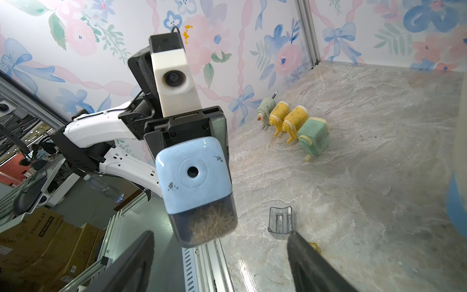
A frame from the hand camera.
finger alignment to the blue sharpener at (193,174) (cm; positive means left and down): (2.4, -1.3)
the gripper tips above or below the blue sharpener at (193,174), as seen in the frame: below
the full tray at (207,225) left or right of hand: left
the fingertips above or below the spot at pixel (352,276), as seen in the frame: above
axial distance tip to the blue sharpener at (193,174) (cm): 4.1
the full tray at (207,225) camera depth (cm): 12.8
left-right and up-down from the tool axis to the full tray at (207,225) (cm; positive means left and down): (1.3, 2.1)
